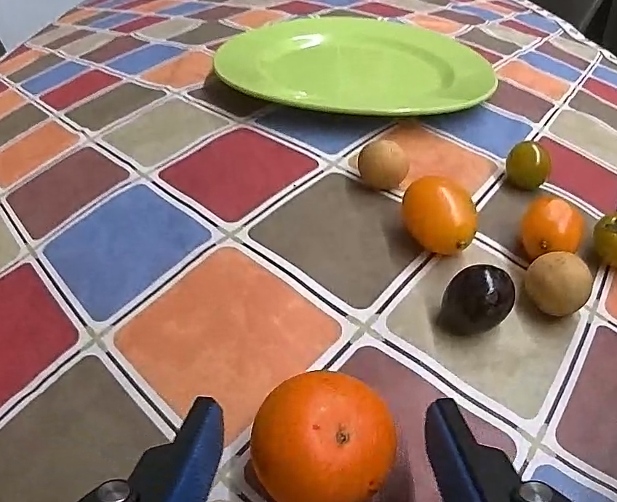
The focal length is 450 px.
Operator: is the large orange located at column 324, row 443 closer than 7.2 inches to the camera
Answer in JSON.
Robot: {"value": true}
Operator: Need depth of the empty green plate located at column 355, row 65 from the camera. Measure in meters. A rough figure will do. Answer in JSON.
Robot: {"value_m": 0.34}
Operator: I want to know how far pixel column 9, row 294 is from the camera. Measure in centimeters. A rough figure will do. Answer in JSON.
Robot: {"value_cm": 18}
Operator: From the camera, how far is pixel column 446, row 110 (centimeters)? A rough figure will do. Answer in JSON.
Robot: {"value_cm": 26}
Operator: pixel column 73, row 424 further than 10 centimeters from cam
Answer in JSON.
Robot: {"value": true}
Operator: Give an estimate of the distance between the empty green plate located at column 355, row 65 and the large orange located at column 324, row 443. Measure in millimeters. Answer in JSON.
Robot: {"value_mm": 315}
